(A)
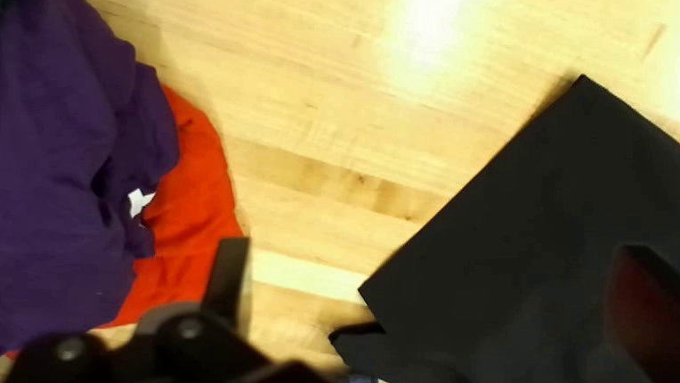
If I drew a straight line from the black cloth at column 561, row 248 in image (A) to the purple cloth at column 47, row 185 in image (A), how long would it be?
about 35.8 centimetres
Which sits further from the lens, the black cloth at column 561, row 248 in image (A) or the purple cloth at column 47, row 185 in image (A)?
the black cloth
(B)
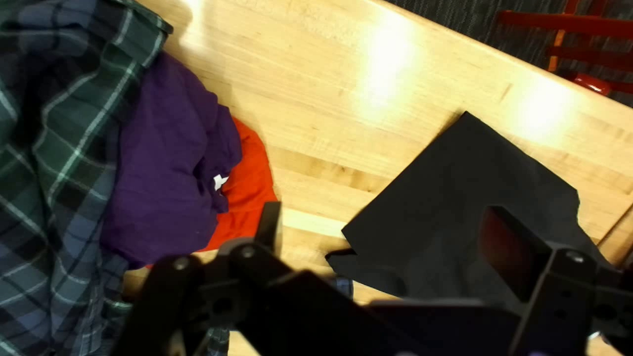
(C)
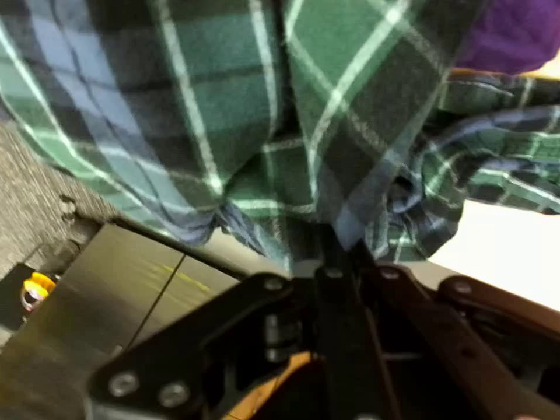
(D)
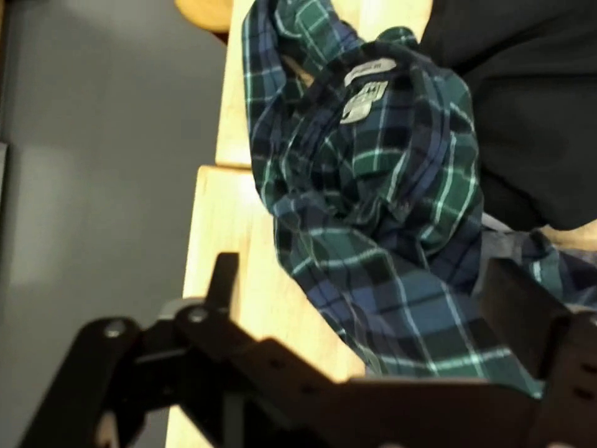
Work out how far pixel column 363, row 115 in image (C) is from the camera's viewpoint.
about 14.8 centimetres
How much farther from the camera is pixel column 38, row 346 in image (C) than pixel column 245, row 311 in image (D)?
111.1 centimetres
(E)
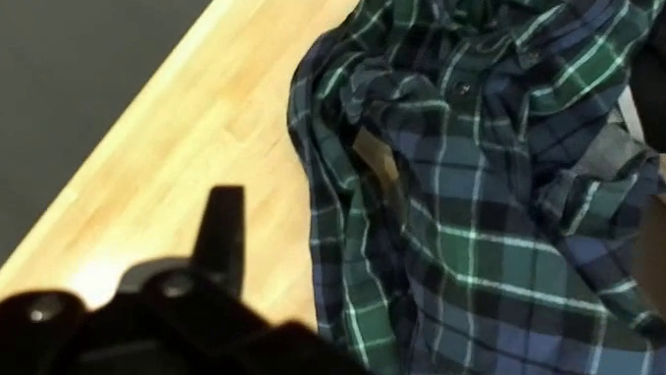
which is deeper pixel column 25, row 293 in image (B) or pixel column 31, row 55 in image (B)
pixel column 25, row 293 in image (B)
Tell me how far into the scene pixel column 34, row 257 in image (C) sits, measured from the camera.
about 231.7 centimetres
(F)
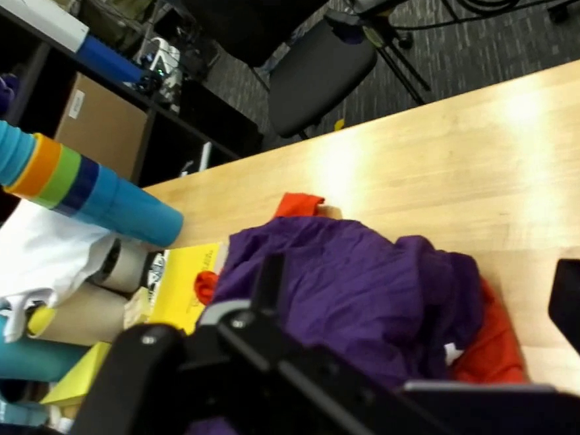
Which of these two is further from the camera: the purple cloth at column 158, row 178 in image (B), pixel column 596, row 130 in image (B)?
pixel column 596, row 130 in image (B)
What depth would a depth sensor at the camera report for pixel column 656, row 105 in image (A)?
about 45.9 centimetres
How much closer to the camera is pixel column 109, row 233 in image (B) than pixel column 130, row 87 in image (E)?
163.2 centimetres
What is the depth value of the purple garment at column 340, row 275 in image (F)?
about 39.3 centimetres
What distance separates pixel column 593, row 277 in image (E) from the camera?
about 48.0 centimetres
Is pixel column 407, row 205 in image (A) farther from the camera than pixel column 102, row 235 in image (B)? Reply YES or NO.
YES
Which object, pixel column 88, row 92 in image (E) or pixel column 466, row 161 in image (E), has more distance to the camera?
pixel column 88, row 92 in image (E)
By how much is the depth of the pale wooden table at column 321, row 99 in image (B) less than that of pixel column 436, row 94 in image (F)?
150.5 centimetres
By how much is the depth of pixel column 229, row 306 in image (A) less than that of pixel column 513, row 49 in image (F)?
160.4 centimetres
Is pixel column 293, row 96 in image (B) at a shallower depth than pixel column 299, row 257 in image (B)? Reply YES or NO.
YES
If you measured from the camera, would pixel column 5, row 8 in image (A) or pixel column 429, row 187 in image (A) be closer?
pixel column 5, row 8 in image (A)
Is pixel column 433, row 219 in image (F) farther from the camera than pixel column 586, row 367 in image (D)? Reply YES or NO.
YES
